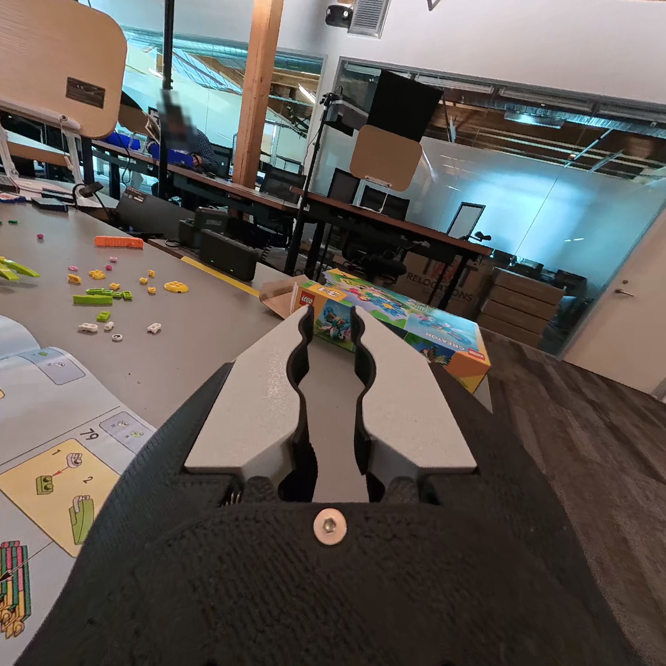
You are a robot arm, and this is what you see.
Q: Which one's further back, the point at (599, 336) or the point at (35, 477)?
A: The point at (599, 336) lies farther out.
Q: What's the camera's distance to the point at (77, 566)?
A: That's 4.9 cm.
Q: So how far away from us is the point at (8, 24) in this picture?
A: It's 53.8 cm away.
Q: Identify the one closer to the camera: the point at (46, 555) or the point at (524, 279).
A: The point at (46, 555), it seems.
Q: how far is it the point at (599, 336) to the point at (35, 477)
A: The distance is about 429.5 cm.
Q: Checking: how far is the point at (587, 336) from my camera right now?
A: The depth is 314.5 cm.
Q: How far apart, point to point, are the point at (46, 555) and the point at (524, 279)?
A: Roughly 399.0 cm.
